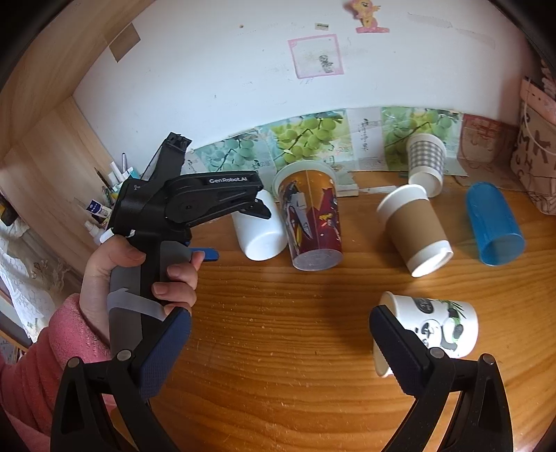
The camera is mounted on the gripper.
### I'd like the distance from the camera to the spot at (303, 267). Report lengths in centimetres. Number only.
23.8

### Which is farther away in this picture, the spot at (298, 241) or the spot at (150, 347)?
spot at (298, 241)

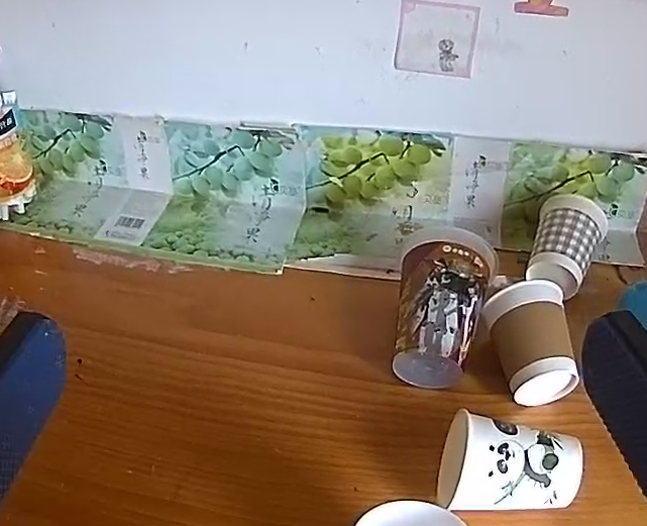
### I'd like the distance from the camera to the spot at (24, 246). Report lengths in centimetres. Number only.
63.2

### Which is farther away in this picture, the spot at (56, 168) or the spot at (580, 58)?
spot at (56, 168)

